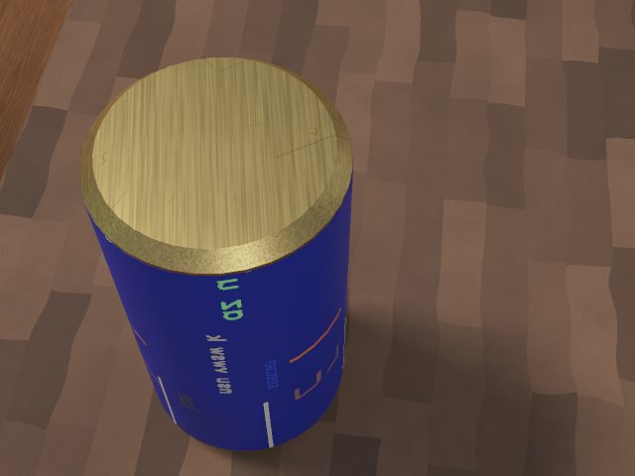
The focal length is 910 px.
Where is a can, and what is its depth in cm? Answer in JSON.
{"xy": [227, 242], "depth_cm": 20.1}
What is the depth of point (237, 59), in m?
0.231
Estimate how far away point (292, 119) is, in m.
0.220
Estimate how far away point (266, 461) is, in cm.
29.9
